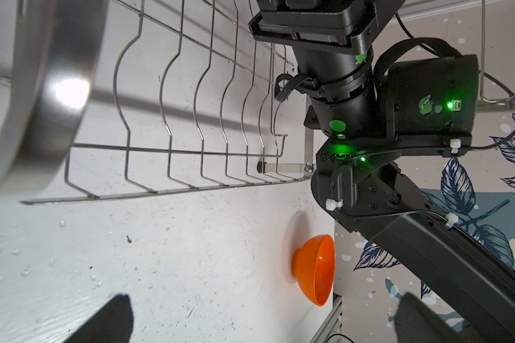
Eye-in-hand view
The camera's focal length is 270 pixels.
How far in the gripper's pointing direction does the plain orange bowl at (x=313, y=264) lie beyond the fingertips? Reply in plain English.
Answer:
About 26.5 cm, forward only.
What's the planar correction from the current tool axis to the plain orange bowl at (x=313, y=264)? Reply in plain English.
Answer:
The gripper should go 8.9 cm to the right and 27.6 cm down.
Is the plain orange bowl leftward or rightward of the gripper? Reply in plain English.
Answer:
The plain orange bowl? right.
